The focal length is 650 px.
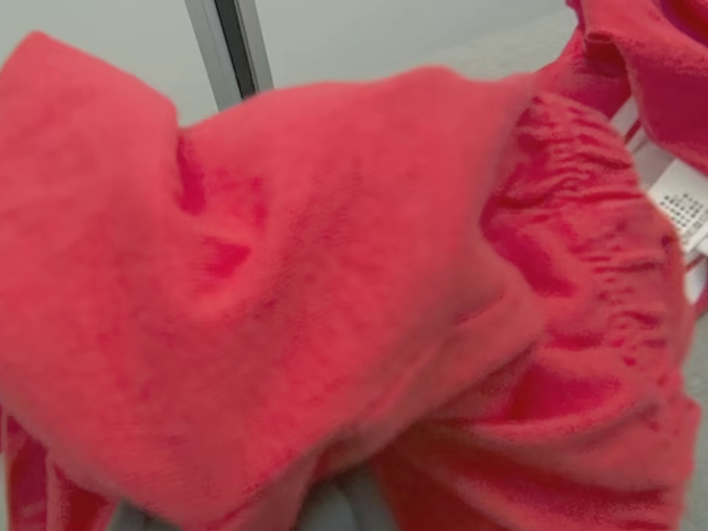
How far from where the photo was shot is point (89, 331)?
7.0cm

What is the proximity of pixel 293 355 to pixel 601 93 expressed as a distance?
0.945 ft

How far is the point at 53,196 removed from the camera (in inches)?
2.90

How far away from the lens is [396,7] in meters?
0.794

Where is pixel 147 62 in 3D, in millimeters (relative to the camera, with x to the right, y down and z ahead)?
(-228, -224, 694)

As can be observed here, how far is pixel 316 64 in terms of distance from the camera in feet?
2.594

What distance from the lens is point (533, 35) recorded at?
0.519m

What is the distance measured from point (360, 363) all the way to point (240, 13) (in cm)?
72.3

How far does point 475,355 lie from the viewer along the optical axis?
3.33 inches

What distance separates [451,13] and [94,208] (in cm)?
83.0

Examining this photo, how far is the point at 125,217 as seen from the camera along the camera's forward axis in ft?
0.241

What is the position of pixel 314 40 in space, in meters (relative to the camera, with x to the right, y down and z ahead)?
(-0.049, -0.266, 0.774)

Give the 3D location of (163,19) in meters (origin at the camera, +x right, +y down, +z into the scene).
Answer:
(-0.206, -0.266, 0.684)

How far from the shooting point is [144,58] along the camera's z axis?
2.270ft

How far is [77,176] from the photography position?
7.5 centimetres
